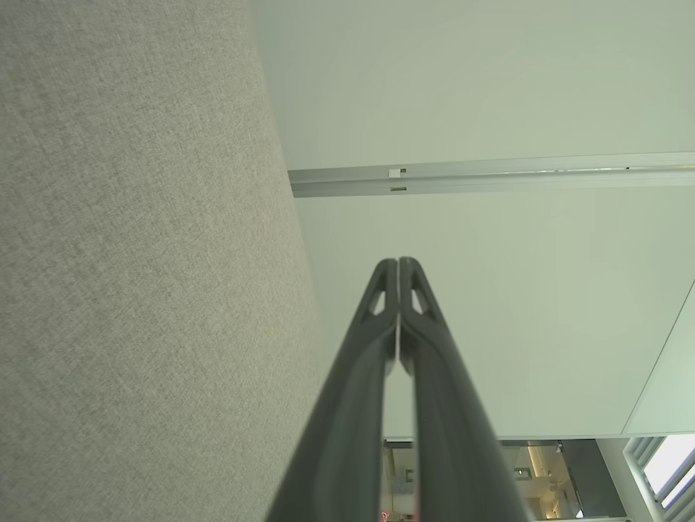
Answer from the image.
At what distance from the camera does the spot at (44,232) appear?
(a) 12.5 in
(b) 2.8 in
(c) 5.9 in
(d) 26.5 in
c
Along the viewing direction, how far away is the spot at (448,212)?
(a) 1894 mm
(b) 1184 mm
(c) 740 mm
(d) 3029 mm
c
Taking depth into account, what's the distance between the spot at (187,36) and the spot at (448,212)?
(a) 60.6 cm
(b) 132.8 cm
a
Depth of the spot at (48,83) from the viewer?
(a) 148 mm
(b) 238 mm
a
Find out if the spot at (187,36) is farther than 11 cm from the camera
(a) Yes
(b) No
a
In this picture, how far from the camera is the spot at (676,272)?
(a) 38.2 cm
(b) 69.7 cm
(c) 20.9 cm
b
